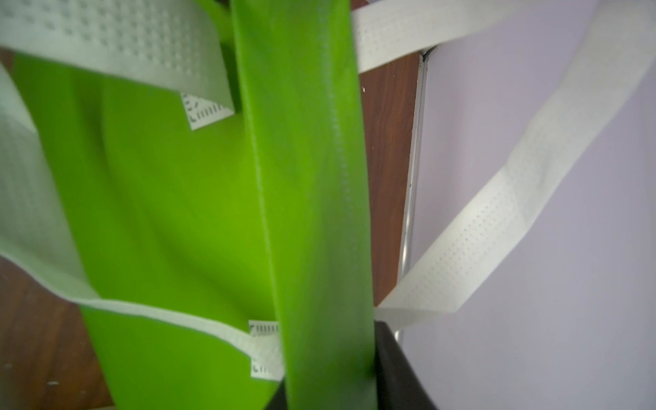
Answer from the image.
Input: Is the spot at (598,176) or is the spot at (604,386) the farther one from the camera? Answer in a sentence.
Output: The spot at (598,176) is more distant.
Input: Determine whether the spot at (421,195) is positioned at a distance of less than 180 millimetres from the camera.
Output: Nope.
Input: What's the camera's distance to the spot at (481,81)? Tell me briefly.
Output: Roughly 401 millimetres from the viewpoint.
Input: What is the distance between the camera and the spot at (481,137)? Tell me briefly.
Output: Somewhere near 378 millimetres.
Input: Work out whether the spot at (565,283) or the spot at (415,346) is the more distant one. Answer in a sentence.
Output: I think the spot at (415,346).
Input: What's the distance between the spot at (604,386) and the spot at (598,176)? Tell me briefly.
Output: About 204 millimetres apart.
